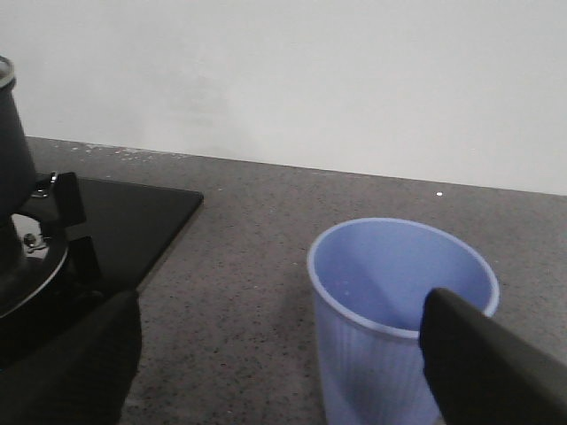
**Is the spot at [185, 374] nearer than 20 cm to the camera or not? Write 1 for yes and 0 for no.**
0

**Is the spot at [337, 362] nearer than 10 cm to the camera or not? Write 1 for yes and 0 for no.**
0

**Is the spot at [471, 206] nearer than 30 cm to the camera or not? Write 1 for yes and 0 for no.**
0

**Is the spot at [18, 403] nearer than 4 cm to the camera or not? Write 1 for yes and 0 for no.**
0

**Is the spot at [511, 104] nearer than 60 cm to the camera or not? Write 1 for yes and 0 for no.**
1

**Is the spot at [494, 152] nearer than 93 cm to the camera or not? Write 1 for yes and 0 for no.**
1

